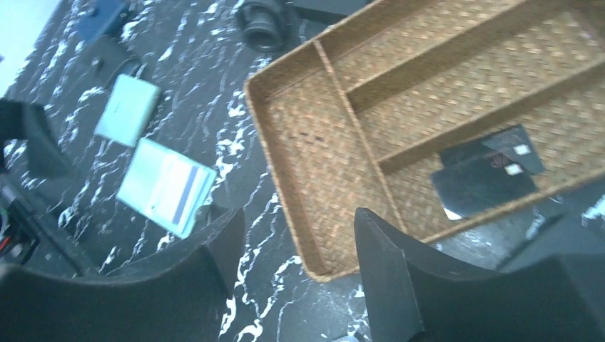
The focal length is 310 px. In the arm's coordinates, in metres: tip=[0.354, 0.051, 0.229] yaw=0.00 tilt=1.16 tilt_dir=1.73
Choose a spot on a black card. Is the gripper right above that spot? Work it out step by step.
Black card: pixel (488, 181)
Going straight down, the gripper lands at: (364, 238)
Gap right in the picture ≈ 0.129 m
Gap up in the picture ≈ 0.053 m
Picture right, in the arm's axes = (cos(yaw), sin(yaw)) = (cos(0.00), sin(0.00)) = (1.000, 0.000)
Picture up, in the arm's axes = (-sin(yaw), cos(yaw)) = (0.000, 1.000)
Move = gap right * picture right + gap up * picture up = 0.129 * (1.000, 0.000) + 0.053 * (0.000, 1.000) = (0.129, 0.053) m
New position = tip + move = (0.354, 0.051) + (0.129, 0.053) = (0.483, 0.104) m
Distance to move = sqrt(0.129^2 + 0.053^2) = 0.139 m
Lined up (within 0.02 m)? 0.139 >= 0.02, so no
